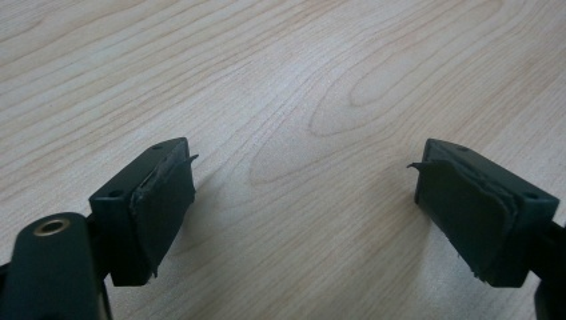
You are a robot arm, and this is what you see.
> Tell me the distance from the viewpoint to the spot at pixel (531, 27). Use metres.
0.142 metres.
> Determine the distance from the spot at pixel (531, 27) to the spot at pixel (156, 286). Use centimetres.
20.2 centimetres.
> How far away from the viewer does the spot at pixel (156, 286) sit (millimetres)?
96 millimetres.
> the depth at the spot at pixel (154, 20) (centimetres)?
14.0 centimetres.
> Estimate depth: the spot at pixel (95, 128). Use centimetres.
11.8 centimetres.
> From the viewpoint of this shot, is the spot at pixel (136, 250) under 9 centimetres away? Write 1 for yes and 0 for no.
1
